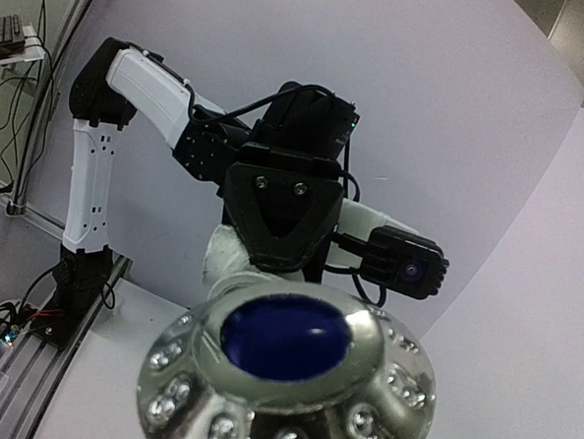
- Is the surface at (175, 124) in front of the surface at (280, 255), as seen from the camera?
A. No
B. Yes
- A
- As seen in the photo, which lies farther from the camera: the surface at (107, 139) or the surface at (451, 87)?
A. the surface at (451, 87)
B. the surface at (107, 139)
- A
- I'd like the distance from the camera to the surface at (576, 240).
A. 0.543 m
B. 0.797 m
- A
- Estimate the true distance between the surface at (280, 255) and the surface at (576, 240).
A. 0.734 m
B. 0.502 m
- A
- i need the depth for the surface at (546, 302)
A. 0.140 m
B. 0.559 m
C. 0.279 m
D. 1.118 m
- B
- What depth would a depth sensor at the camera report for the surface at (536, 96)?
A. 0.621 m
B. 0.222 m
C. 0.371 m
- A
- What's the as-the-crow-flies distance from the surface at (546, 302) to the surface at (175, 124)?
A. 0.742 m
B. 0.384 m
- A
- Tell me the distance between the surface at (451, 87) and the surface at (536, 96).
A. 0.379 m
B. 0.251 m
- B
